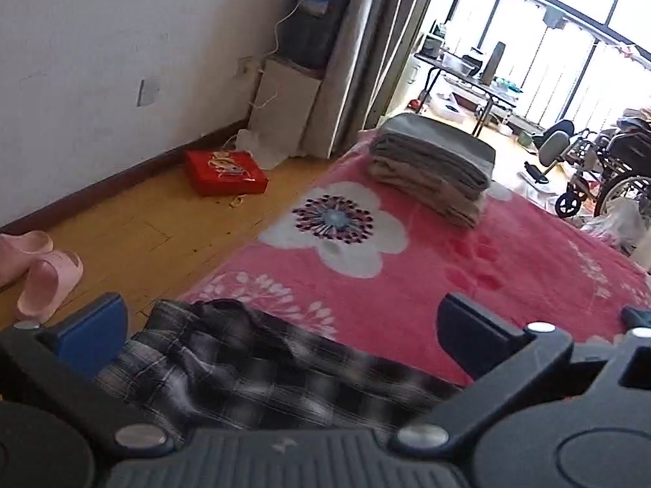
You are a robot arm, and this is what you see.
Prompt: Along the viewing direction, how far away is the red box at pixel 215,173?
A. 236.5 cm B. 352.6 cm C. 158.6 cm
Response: C. 158.6 cm

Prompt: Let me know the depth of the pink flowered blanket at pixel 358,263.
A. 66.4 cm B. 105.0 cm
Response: A. 66.4 cm

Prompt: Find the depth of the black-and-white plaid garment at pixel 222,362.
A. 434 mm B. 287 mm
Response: A. 434 mm

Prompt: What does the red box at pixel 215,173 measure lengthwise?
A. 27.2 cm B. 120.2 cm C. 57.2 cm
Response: A. 27.2 cm

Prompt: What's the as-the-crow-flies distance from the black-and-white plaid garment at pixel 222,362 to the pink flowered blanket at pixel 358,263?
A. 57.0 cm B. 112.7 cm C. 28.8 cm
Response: C. 28.8 cm

